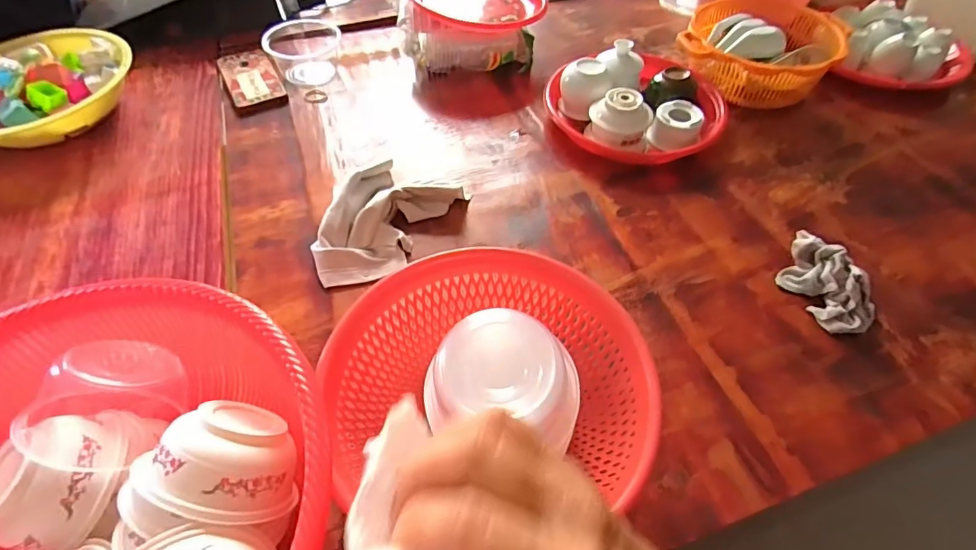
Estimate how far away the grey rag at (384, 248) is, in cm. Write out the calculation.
Endpoints: (323, 286), (463, 188)
Physical size ≈ 19.8 cm
Size in pixels = √((463 - 323)² + (286 - 188)²) = 171 px
Focal length ≈ 500 px
Depth = focal length · physical size / size in pixels = 500 · 19.8 / 171 = 57.9 cm
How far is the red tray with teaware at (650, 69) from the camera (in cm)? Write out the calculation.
Endpoints: (552, 122), (723, 100)
Physical size ≈ 24.0 cm
Size in pixels = √((723 - 552)² + (122 - 100)²) = 172 px
Depth = focal length · physical size / size in pixels = 500 · 24.0 / 172 = 69.8 cm
